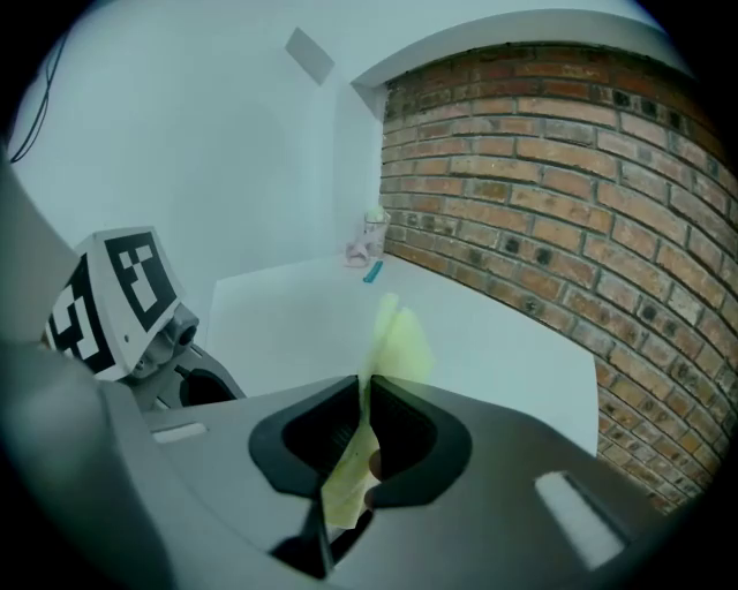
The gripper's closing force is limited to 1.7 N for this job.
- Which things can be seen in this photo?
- Gripper jaws, yellow-green material, white table, brick wall, black-and-white markers, small items at the table's far corner
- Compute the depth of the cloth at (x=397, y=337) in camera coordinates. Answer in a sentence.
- The cloth at (x=397, y=337) sits about 11.8 centimeters away.
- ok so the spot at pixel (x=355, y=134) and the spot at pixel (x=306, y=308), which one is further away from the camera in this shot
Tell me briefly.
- Looks like the spot at pixel (x=355, y=134).
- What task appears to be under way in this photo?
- A gripper is holding a piece of thin, pale yellow-green material above a white table.
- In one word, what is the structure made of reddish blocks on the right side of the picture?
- Wall
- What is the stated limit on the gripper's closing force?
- 1.7 N
